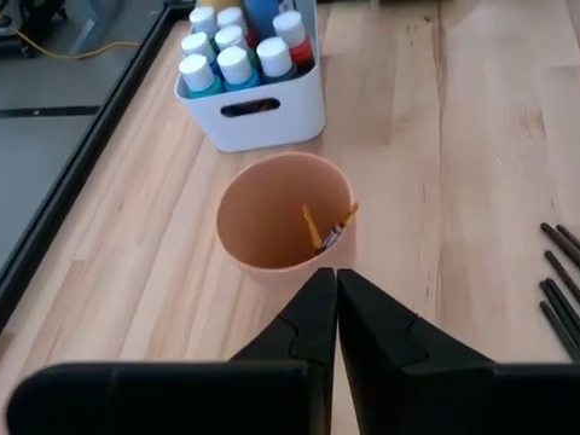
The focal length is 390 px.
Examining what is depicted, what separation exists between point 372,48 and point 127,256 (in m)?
0.364

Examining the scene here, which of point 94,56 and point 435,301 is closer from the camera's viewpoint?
point 435,301

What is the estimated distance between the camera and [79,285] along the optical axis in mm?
376

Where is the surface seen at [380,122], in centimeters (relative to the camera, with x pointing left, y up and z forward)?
(-9.3, 9.8, 40.2)

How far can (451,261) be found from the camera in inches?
11.98

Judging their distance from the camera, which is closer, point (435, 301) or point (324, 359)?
point (324, 359)

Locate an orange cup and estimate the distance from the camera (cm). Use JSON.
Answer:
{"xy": [284, 224], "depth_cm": 24.9}

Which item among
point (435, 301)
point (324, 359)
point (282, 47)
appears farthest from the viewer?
point (282, 47)

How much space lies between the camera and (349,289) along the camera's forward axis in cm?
8.9

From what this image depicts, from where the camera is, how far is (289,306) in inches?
3.18

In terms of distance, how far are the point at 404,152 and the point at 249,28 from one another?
19.6cm

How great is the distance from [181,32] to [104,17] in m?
2.401

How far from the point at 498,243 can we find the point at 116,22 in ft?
9.310

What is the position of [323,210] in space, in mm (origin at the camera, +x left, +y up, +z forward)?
(-20, 4, 230)

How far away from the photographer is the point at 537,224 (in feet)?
0.997

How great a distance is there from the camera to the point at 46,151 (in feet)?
6.358

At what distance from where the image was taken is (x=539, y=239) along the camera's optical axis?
0.297 metres

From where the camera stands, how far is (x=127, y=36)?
2385 millimetres
